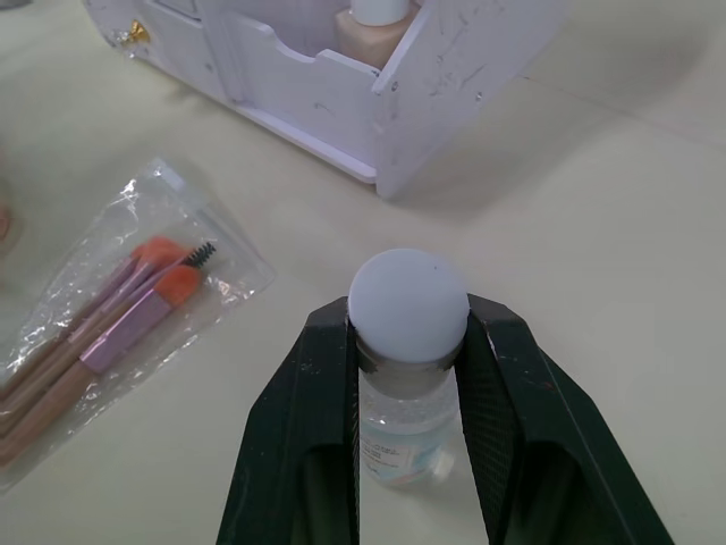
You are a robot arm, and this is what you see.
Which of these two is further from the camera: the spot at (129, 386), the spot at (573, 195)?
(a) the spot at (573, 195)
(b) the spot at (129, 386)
a
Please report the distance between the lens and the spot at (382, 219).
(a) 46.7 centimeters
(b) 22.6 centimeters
b
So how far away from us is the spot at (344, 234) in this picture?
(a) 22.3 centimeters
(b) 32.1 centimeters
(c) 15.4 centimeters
a
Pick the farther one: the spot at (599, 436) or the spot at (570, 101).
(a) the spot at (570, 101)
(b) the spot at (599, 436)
a
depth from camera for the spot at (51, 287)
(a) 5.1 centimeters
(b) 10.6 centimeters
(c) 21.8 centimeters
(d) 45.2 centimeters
c
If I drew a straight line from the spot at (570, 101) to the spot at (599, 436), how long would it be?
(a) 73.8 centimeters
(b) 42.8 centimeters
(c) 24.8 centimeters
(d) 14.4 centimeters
c
